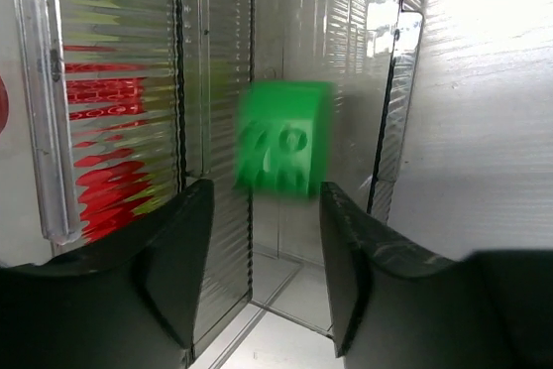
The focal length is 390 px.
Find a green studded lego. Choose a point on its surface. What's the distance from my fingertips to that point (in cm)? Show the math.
Where the fingertips would meet: pixel (264, 189), depth ≈ 14.9 cm
Green studded lego: pixel (284, 114), depth ≈ 16.8 cm
Ahead = object depth − fingertip depth = 16.8 − 14.9 = 1.9 cm
Right of the fingertips ≈ 0.8 cm
Down from the fingertips ≈ -3.0 cm
Straight-line distance = √(ahead² + right² + down²) = √(1.9² + 0.8² + (-3.0)²) = 3.6 cm
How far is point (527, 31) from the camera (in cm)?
17.7
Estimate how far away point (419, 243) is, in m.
0.218
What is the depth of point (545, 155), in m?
0.182
